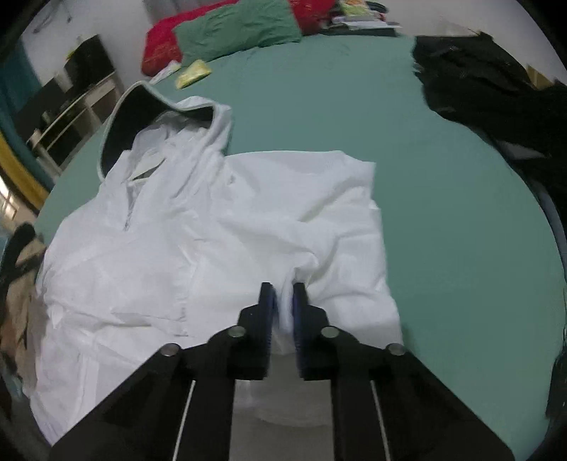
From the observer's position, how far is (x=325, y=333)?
0.079m

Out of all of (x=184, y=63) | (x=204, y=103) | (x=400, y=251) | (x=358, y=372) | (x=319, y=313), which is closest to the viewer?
(x=358, y=372)

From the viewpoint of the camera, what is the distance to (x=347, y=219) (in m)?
0.146

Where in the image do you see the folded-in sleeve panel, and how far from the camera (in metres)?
(319, 198), 0.154 metres

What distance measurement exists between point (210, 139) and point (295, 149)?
10.1cm

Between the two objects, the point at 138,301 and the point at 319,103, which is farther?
the point at 319,103

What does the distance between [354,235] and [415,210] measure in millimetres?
61

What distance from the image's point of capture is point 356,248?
13.5cm

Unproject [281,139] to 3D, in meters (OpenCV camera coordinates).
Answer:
(0.000, -0.105, 0.224)

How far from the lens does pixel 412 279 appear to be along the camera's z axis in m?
0.122

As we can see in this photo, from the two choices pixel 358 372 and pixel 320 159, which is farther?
pixel 320 159

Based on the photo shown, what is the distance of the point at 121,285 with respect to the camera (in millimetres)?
155

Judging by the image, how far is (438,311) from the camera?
10.6 centimetres

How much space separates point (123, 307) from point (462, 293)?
260mm

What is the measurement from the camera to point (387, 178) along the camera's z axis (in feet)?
0.551

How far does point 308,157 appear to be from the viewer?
0.179 m

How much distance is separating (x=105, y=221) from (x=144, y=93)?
0.676 feet

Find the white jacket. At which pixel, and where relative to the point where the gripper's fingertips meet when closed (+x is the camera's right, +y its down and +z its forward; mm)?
(220, 227), offset (-48, -43, 33)

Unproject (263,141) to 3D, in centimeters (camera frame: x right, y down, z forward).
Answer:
(-2.1, -10.6, 22.9)
